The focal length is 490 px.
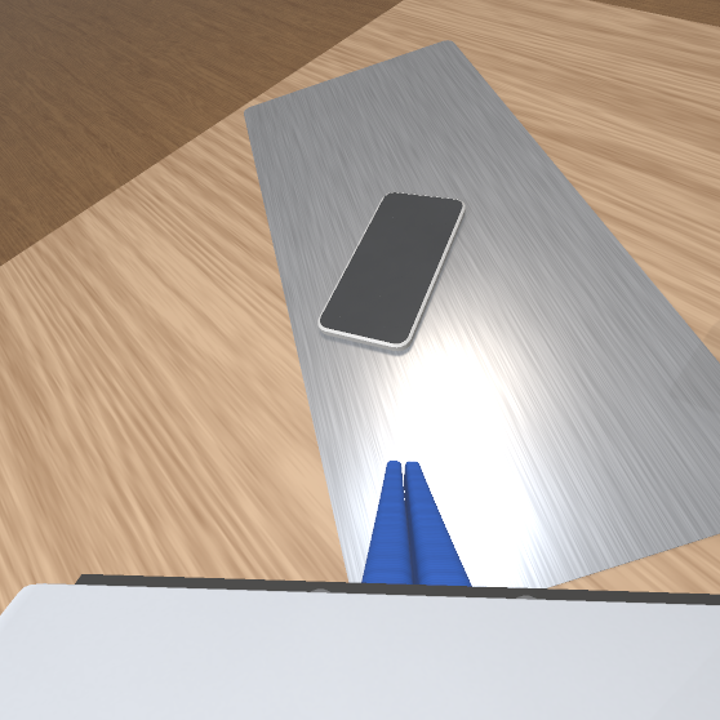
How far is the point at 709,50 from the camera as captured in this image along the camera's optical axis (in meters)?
0.470

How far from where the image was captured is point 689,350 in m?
0.313

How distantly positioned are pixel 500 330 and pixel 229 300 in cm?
22.3

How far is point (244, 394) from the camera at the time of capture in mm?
363

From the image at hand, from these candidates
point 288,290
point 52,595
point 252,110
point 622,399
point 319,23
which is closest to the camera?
point 52,595

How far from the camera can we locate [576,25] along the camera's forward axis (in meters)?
0.538

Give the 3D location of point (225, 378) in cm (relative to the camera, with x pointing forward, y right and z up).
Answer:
(37.4, -10.2, -1.4)

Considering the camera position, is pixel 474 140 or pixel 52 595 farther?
pixel 474 140

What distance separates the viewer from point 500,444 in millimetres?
304

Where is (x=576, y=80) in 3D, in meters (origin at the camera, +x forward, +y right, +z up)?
(0.486, 0.212, 0.275)

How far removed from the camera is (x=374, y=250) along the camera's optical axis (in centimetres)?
40.1

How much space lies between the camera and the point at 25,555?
1.075 feet

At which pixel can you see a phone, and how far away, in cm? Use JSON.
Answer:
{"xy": [392, 271], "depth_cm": 38.5}

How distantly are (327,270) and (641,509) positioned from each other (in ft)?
0.913

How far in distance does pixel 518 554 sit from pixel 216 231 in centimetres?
37.6

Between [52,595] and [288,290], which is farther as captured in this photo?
[288,290]

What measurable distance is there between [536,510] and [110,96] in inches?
97.56

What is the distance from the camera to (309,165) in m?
0.493
